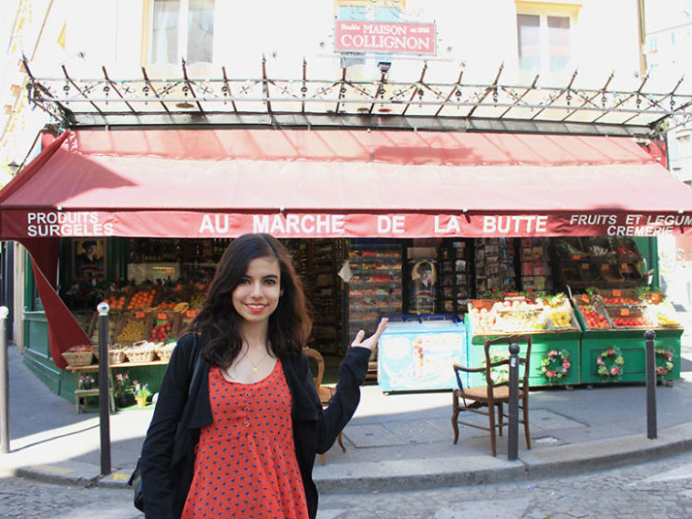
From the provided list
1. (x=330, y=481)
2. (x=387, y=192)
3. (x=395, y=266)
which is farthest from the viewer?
(x=395, y=266)

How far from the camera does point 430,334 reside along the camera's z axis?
8.25 meters

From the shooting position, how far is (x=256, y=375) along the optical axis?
205cm

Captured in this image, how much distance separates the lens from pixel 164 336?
8.22 m

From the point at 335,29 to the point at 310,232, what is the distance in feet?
10.4

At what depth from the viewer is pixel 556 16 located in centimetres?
1039

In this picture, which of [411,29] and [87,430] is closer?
[87,430]

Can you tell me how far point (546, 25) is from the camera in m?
10.3

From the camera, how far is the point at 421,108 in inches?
369

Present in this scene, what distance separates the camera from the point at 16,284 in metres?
13.5

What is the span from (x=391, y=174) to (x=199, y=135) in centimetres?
305

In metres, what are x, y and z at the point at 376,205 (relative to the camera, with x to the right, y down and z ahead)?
(0.41, -0.70, 7.47)

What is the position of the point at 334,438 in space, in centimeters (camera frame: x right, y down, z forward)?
(-5, 69, 221)

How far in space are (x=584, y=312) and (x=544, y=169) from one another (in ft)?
7.53

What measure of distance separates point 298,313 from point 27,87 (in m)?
7.25

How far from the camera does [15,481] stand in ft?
17.6

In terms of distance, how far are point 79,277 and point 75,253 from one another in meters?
0.39

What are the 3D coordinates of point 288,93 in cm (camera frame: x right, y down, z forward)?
(-84, -244, 842)

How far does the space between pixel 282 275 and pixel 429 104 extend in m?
6.44

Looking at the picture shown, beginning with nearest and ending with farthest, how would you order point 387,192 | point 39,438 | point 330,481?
point 330,481, point 39,438, point 387,192

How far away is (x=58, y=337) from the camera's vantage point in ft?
25.6

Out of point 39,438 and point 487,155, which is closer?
point 39,438
